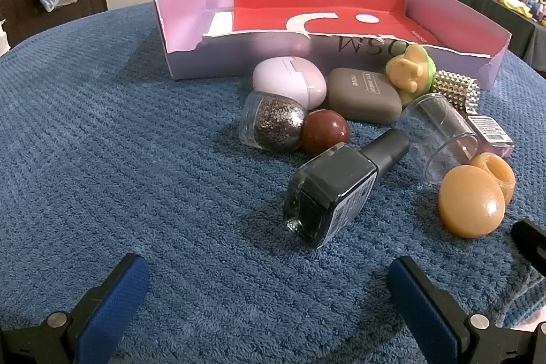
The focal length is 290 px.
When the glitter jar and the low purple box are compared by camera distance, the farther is the low purple box.
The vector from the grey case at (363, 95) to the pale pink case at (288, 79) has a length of five centimetres.
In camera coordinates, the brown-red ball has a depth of fourteen centimetres.
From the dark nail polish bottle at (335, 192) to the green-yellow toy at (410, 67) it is thirteen centimetres.
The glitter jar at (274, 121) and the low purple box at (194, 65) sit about ten centimetres from each other.
